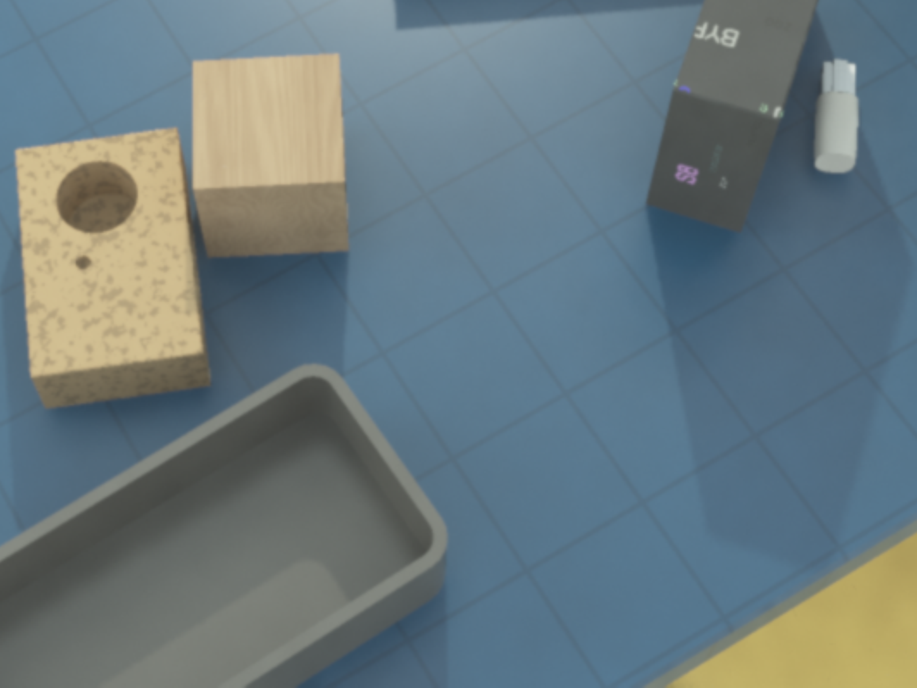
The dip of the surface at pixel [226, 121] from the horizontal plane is 0°.
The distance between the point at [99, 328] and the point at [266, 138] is 88 mm.
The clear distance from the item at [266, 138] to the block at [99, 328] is 4 mm.
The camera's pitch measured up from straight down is 24°.
